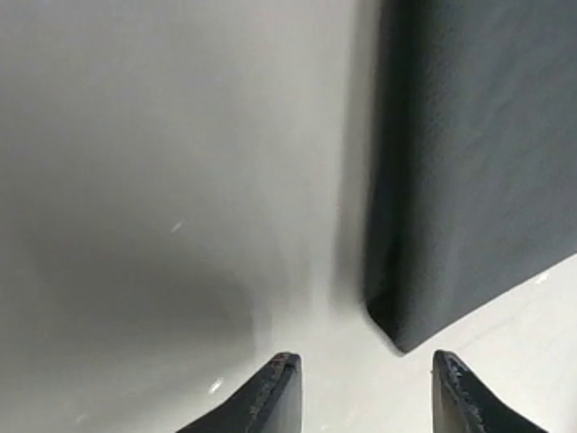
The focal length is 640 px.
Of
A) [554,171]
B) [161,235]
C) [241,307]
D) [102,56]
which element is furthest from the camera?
[554,171]

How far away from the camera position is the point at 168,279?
129 millimetres

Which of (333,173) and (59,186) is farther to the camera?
(333,173)

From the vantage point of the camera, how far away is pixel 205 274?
0.441ft

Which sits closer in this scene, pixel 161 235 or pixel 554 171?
pixel 161 235

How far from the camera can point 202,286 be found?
135mm

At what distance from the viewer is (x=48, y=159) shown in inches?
4.14

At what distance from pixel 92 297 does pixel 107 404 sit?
27mm

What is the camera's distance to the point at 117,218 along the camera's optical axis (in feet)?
0.38

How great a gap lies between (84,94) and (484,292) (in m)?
0.13

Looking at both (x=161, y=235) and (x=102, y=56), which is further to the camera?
(x=161, y=235)

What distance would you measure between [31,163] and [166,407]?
6.5 cm

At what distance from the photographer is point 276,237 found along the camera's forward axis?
0.469 feet

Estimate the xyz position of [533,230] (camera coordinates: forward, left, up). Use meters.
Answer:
(0.191, -0.075, -0.004)

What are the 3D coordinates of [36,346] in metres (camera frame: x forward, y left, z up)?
(0.117, 0.044, -0.023)

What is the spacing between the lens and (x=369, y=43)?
0.447ft

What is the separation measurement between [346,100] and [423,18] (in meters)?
0.02

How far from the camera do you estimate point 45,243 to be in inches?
4.34

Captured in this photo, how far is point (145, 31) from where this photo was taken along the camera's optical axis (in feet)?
0.35

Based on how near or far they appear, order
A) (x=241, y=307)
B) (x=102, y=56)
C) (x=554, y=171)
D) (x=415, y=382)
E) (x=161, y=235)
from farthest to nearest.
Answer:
(x=415, y=382) > (x=554, y=171) > (x=241, y=307) > (x=161, y=235) > (x=102, y=56)

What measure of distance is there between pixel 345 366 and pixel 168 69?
0.338 ft

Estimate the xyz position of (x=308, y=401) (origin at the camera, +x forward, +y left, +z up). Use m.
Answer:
(0.177, -0.006, -0.052)

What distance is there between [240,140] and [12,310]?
0.165 feet
